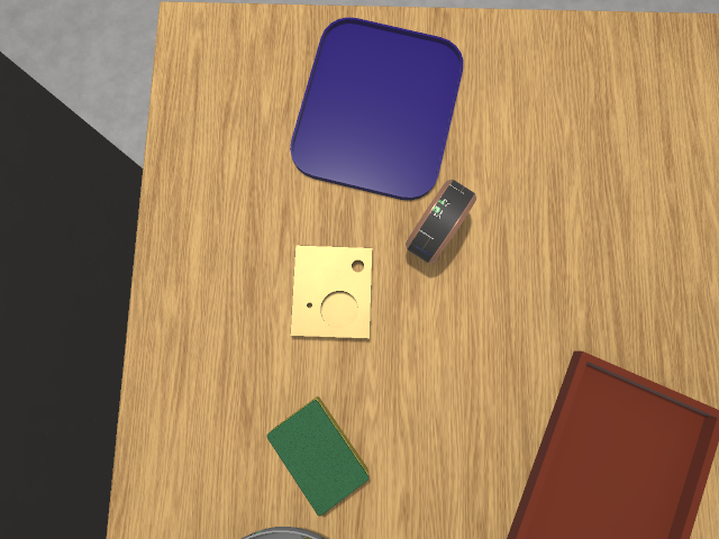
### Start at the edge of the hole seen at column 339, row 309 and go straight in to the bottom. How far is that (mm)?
9 millimeters

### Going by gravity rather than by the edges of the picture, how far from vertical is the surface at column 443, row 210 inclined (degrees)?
86°

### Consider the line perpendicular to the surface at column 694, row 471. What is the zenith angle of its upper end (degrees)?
88°

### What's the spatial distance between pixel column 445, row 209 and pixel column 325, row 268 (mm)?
144 millimeters

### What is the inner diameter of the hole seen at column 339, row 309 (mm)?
40 millimeters

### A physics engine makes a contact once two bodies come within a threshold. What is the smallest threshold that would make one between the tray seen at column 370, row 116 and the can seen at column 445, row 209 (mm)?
14 millimeters

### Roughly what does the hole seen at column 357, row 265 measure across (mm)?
14 millimeters

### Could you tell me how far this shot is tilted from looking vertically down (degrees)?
9°

